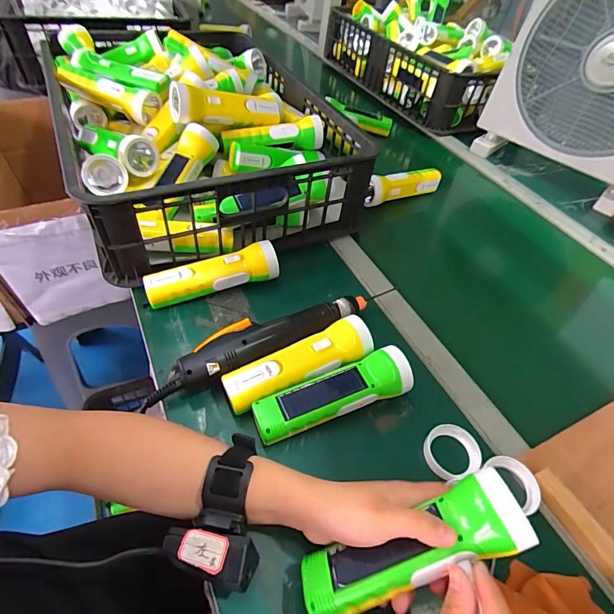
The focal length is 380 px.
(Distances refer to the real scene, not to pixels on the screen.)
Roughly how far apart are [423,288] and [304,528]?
1006 mm

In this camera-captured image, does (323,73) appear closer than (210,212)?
No

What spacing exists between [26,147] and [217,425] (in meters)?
0.87

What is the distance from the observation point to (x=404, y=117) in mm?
1001

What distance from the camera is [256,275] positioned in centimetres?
50.6

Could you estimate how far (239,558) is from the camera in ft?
0.91

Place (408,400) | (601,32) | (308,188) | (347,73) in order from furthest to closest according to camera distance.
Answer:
(347,73) > (601,32) > (308,188) > (408,400)

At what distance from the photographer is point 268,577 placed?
1.015 feet

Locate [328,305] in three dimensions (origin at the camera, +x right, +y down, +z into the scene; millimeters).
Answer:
(27, -2, 475)

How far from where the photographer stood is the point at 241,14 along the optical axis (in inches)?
64.59

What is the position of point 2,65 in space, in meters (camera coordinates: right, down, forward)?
(-1.063, -0.842, 1.323)

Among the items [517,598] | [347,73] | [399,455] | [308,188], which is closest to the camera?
[517,598]

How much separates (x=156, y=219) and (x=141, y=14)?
701 millimetres

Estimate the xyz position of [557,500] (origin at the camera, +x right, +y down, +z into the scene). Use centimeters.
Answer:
(23.7, 18.3, 35.8)

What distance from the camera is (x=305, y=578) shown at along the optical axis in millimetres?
288

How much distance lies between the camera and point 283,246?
57.9 centimetres

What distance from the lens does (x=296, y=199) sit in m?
0.54

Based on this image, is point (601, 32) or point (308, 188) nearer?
point (308, 188)

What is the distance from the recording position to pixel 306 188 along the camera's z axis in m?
0.54

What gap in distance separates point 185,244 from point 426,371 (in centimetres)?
35.8

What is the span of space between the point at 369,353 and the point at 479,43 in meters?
1.02

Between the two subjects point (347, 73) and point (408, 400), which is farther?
point (347, 73)

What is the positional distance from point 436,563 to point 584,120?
89.3 cm
